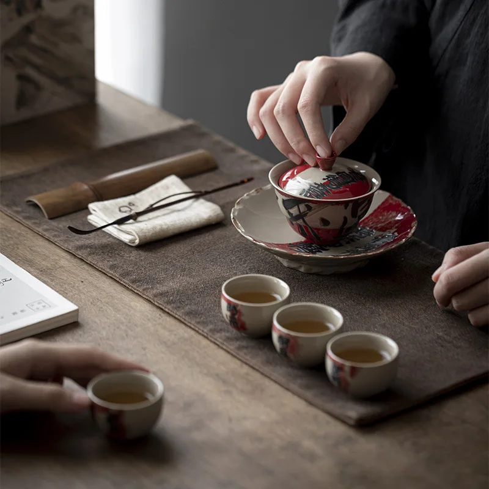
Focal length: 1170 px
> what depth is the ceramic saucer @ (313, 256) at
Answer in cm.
The camera is 100.2 cm from the ceramic saucer @ (313, 256).
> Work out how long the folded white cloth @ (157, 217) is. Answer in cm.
Roughly 12.5 cm at its longest.
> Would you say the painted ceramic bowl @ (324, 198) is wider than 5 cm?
Yes.
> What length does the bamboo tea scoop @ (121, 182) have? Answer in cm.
around 19.2 cm
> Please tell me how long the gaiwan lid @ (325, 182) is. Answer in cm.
Probably 7.8 cm.
